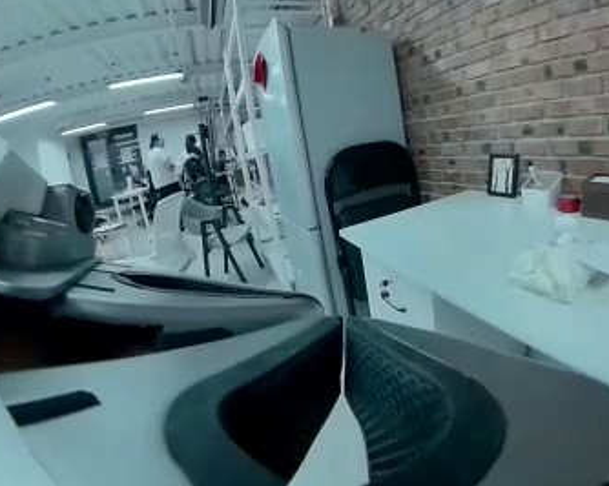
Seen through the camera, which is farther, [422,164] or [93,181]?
[93,181]

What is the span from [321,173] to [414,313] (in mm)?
627

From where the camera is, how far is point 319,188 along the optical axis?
1049mm

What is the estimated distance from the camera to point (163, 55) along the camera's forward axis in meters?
3.328

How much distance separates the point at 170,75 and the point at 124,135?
1151mm

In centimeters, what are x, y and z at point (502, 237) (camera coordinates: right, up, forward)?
(45.0, -0.3, 53.8)

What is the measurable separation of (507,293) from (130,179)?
15.652 feet

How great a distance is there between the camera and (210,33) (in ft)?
9.666

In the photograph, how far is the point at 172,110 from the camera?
375.4 centimetres

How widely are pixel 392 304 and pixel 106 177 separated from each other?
465.8 cm

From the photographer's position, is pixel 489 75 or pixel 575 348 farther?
pixel 489 75

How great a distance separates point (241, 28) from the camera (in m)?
1.269

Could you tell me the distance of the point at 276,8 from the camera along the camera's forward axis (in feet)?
4.794

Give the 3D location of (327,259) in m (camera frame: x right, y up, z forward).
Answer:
(0.091, -0.068, 1.128)

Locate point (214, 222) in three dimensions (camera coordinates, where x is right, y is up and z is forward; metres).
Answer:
(-0.633, 0.129, 1.925)

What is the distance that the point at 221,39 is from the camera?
3.088 metres

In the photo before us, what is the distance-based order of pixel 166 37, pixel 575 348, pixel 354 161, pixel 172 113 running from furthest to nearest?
pixel 172 113 → pixel 166 37 → pixel 354 161 → pixel 575 348

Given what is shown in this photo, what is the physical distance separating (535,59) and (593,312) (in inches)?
29.41

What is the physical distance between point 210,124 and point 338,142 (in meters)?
2.455

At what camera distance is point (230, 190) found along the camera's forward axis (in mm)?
3405

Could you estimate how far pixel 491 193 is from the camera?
0.822 meters

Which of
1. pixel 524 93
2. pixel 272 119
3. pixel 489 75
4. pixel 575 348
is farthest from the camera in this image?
pixel 272 119
